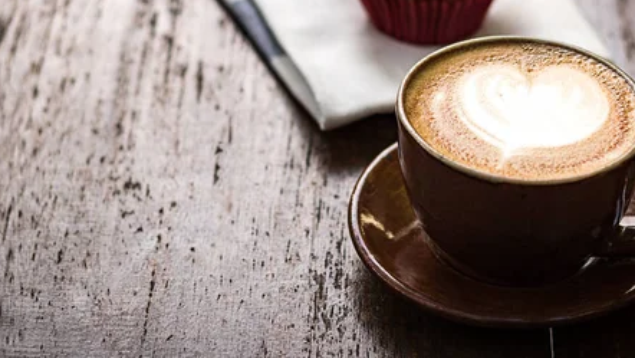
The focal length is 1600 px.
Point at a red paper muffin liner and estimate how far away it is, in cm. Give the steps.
Position in the image: (424, 12)
Opposite edges: (364, 6), (484, 17)
Size in pixels = √((484 − 364)² + (17 − 6)²) = 121 px
Actual size ≈ 6.3 cm
Depth = focal length × actual size ÷ size in pixels = 1600 × 6.3 ÷ 121 = 83.3 cm
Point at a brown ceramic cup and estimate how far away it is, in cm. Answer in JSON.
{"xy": [546, 207], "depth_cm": 60.9}
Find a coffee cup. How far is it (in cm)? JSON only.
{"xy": [535, 161], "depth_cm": 62.3}
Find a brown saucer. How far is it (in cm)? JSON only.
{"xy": [483, 299], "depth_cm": 63.8}
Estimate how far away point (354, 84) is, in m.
0.796
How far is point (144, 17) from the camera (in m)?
0.852
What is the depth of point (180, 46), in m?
0.828
